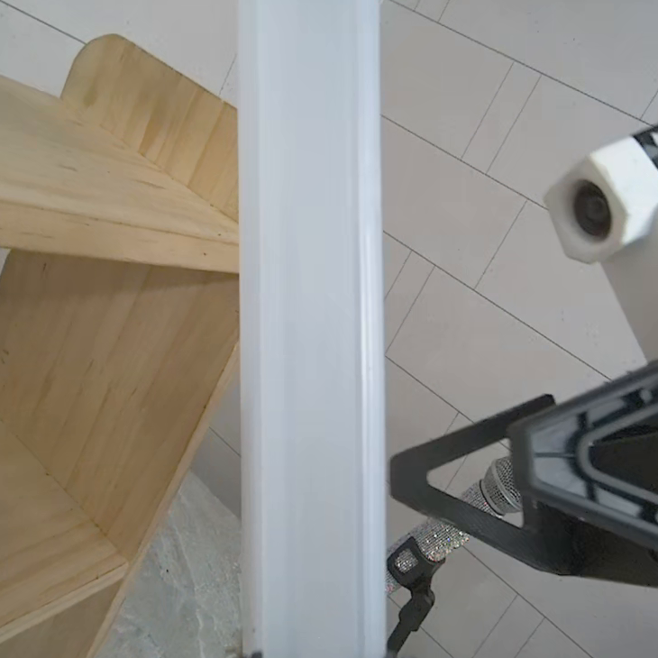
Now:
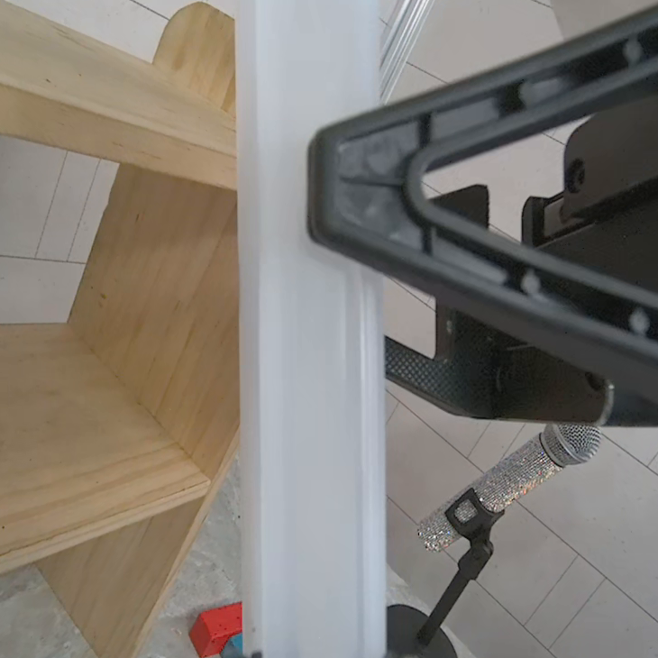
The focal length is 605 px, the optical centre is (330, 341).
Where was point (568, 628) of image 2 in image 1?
out of view
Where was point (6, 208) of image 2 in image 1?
out of view
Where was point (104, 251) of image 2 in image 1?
[6, 302]
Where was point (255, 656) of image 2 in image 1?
on the gripper
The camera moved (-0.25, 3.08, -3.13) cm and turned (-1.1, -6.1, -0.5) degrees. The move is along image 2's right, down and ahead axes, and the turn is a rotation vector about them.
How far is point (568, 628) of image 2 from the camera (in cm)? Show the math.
Match in image 1: out of view, so can't triangulate
Estimated depth ≈ 76.8 cm
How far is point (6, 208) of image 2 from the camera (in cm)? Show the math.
Match in image 1: out of view, so can't triangulate
Estimated depth ≈ 59.5 cm
